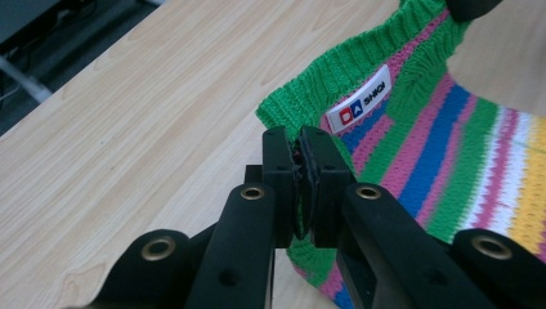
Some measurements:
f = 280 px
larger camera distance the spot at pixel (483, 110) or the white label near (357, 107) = The spot at pixel (483, 110).
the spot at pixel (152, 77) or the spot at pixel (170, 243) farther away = The spot at pixel (152, 77).
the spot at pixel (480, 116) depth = 0.186 meters.
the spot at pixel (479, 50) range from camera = 0.217 meters.
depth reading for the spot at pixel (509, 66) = 0.206 meters.
